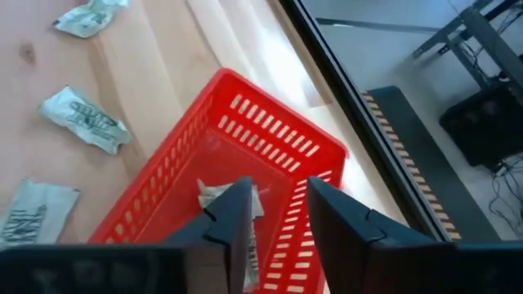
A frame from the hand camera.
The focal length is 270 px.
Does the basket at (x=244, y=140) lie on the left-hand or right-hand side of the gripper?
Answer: left
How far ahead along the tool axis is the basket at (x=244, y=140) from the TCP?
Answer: about 4.4 inches
